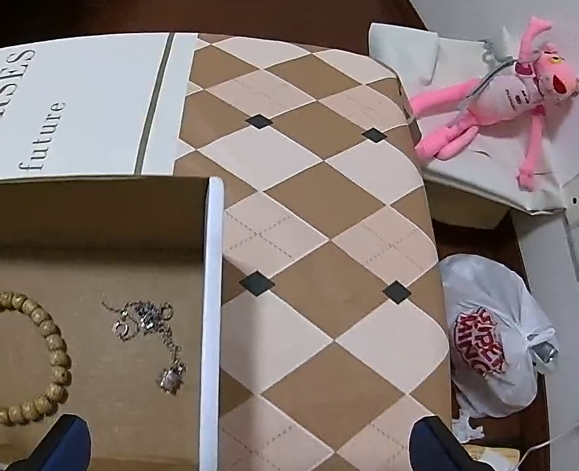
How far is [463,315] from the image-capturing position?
590 mm

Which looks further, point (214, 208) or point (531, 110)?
point (531, 110)

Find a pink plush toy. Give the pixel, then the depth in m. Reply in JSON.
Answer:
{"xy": [505, 93], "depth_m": 0.635}

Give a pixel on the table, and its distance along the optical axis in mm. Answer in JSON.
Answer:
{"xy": [317, 268], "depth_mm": 231}

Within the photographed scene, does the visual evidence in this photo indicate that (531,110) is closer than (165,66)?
No

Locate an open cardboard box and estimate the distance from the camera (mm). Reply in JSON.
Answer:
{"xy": [210, 320], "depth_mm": 134}

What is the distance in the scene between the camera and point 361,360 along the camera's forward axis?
210 mm

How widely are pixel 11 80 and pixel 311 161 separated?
0.855 ft

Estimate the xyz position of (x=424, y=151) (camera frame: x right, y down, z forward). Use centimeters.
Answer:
(21.6, -14.0, 61.1)

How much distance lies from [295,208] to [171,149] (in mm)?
90

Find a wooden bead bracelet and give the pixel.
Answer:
(12, 359)

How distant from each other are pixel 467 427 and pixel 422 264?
540mm

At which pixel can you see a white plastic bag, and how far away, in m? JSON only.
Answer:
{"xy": [492, 346], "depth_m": 0.522}

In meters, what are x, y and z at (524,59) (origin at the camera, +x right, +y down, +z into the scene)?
(0.434, -0.343, 0.599)

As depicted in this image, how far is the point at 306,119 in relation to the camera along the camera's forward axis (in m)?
0.285

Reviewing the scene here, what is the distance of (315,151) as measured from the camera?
27.1 centimetres

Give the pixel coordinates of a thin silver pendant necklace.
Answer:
(147, 321)

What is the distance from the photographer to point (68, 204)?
0.168 meters

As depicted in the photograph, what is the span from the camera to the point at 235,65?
301 millimetres

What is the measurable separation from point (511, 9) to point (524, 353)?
0.736 m

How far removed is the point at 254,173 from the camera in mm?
253

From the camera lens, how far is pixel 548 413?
1.964 feet

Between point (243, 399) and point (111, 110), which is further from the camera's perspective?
point (111, 110)
